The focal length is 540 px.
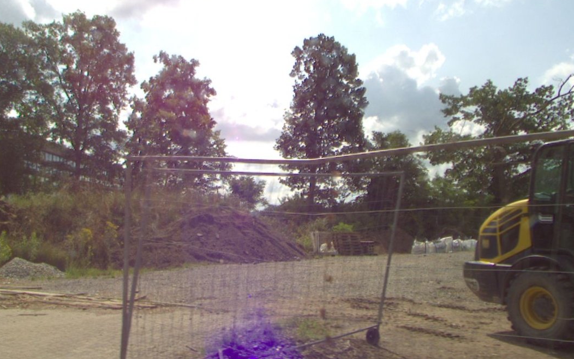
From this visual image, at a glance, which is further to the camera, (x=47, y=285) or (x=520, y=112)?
(x=520, y=112)

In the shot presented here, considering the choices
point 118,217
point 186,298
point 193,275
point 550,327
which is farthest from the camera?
point 118,217

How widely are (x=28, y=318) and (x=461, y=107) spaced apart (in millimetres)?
61959

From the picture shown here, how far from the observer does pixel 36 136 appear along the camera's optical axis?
64766 millimetres

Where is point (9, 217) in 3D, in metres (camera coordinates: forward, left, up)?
(17.85, 9.70, -1.26)

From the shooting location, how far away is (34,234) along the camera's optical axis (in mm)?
16095

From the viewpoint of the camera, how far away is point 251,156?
11.5ft

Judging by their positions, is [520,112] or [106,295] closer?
[106,295]

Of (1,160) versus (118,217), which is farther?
(1,160)

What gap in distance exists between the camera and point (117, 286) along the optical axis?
11.7 metres

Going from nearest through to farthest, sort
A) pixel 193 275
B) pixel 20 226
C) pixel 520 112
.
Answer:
pixel 193 275, pixel 20 226, pixel 520 112

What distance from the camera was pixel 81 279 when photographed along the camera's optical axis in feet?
44.2

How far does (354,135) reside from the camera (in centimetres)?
5671

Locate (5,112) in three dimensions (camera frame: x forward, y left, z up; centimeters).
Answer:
(6805, 3695, 852)

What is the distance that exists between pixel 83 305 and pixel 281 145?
51.8m

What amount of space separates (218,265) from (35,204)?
6.97 meters

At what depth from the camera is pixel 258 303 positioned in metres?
9.26

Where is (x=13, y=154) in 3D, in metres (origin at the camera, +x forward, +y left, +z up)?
(59.57, 31.62, 2.78)

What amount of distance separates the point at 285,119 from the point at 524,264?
2172 inches

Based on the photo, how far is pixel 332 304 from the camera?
9428 mm

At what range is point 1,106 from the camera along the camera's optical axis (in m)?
61.1

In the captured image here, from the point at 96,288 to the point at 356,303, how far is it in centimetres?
558

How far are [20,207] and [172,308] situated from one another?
499 inches
